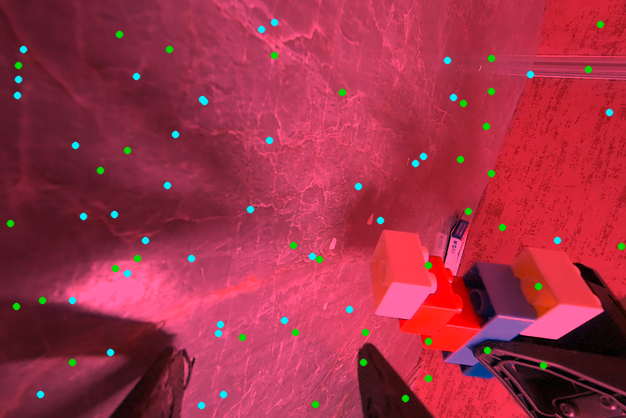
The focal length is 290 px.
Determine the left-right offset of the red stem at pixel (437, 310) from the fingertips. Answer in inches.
3.4 inches right
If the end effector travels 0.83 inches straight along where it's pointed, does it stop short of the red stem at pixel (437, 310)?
yes
